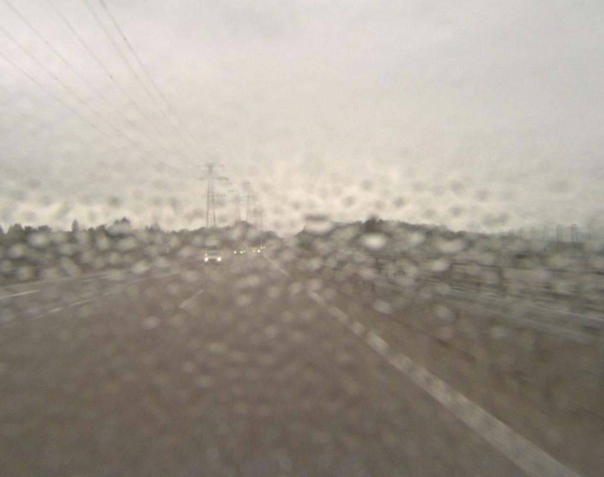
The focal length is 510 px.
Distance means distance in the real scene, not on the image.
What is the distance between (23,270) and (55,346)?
80.2 feet

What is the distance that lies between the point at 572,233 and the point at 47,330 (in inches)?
1670

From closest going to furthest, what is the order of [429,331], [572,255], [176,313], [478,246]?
1. [429,331]
2. [176,313]
3. [572,255]
4. [478,246]

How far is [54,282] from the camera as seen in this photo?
91.4 ft

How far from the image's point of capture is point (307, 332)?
9833 millimetres

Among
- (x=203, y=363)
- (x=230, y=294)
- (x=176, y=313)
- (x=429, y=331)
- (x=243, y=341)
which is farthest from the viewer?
(x=230, y=294)

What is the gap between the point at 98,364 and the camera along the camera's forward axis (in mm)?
7333

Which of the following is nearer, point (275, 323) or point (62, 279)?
point (275, 323)

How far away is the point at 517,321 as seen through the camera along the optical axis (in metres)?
6.60

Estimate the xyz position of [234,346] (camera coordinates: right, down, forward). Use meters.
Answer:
(-1.21, 1.88, 8.68)

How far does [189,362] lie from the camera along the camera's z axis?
738cm

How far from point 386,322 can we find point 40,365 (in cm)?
680

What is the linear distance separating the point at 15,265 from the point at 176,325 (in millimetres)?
25325

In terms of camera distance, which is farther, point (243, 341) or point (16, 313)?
point (16, 313)

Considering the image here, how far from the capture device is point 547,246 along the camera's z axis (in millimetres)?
46832

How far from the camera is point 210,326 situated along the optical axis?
1077 centimetres

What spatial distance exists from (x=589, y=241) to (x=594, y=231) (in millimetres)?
902

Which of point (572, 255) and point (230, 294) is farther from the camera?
point (572, 255)

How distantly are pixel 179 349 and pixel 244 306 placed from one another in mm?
5838

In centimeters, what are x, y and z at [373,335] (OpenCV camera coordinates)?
(123, 179, 943)

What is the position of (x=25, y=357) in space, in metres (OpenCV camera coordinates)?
(-4.55, 1.95, 7.80)

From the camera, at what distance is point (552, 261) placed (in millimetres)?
45713

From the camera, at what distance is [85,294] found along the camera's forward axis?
19620 mm
